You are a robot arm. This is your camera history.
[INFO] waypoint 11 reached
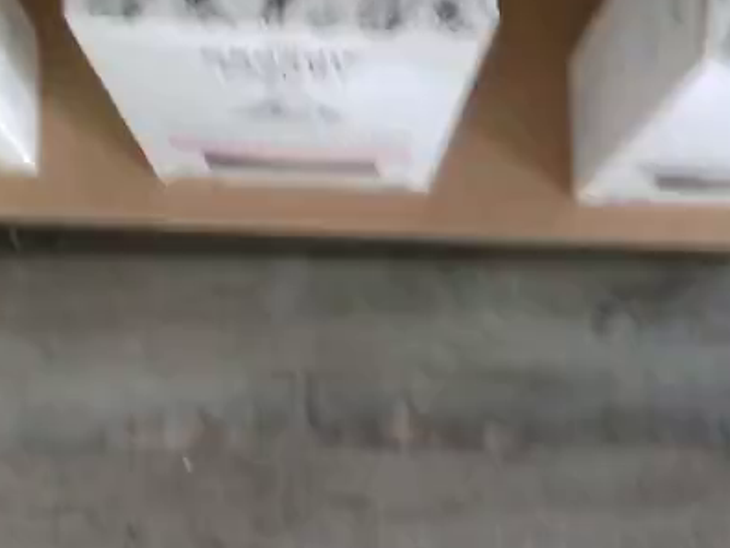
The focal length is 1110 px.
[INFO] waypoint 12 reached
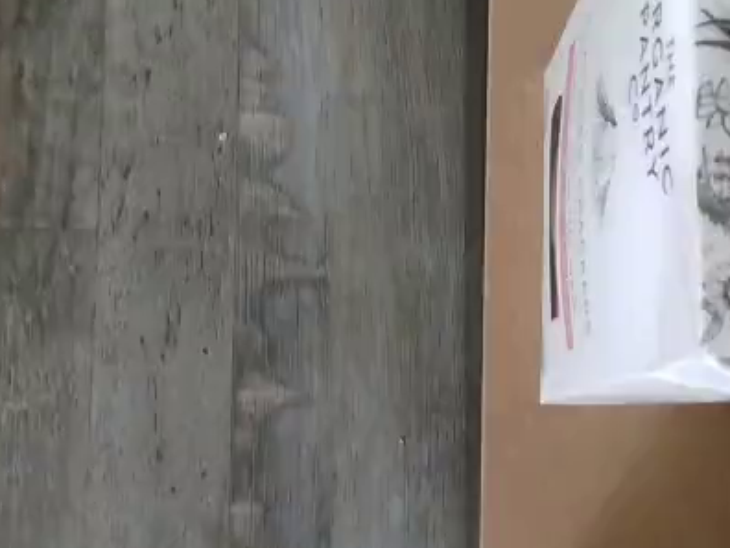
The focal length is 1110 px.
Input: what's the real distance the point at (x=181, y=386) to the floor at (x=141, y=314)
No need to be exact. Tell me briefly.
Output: approx 33 millimetres
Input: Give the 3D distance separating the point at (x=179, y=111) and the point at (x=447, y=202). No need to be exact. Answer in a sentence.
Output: I'd say 115 millimetres.
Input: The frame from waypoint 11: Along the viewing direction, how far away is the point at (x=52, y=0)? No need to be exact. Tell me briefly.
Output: Somewhere near 503 millimetres.
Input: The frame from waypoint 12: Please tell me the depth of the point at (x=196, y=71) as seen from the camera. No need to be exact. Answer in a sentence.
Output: It's roughly 464 millimetres from the lens.
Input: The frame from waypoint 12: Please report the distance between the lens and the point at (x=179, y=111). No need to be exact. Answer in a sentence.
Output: It's about 461 millimetres away.
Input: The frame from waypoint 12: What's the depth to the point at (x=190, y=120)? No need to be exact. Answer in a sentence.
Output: That's 461 millimetres.
